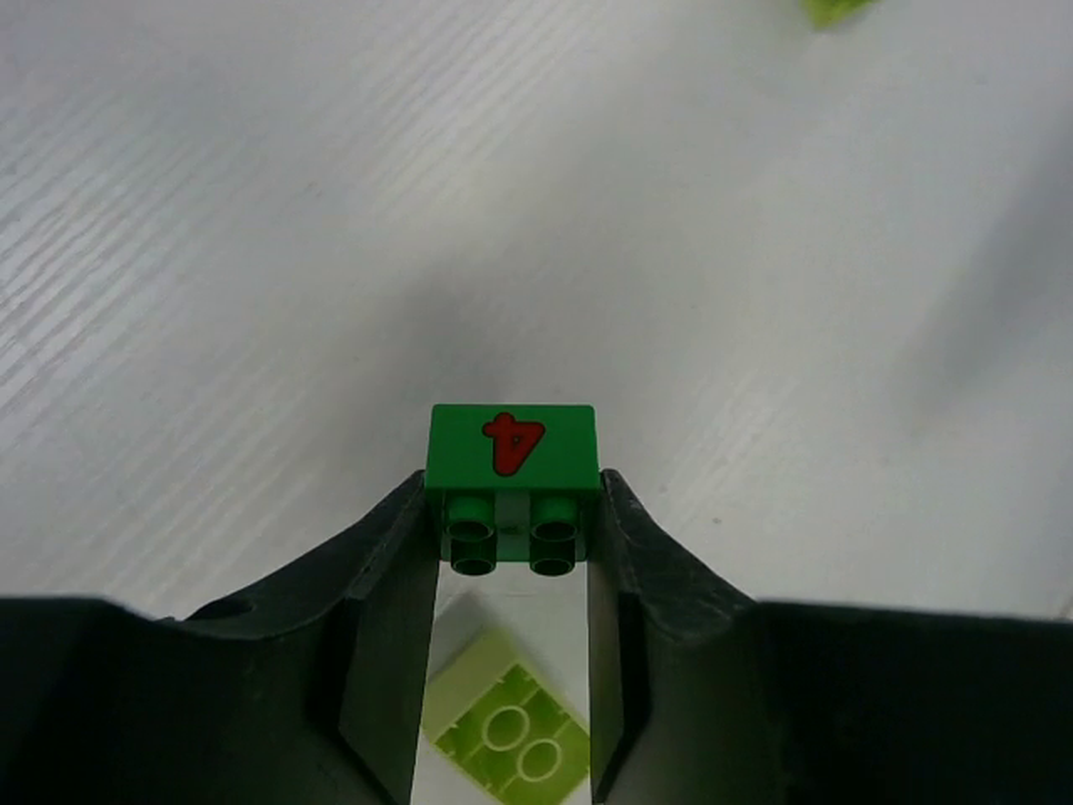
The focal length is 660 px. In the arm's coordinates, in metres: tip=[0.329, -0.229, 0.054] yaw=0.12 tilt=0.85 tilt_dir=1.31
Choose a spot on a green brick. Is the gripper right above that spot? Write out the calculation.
Green brick: at (512, 473)
Going straight down, the gripper lands at: (505, 487)
Gap right in the image ~ -0.010 m
Gap up in the image ~ 0.009 m
Image right, in the arm's axes = (cos(yaw), sin(yaw)) = (cos(0.12), sin(0.12)) = (0.993, 0.120)
Image up, in the arm's axes = (-sin(yaw), cos(yaw)) = (-0.120, 0.993)
Move = gap right * image right + gap up * image up = -0.010 * (0.993, 0.120) + 0.009 * (-0.120, 0.993) = (-0.011, 0.008) m
Target = tip + move = (0.329, -0.229) + (-0.011, 0.008) = (0.318, -0.221) m
Length of the move = sqrt((-0.011)**2 + 0.008**2) = 0.014 m
Lined up (within 0.02 m)? 0.014 < 0.02, so yes
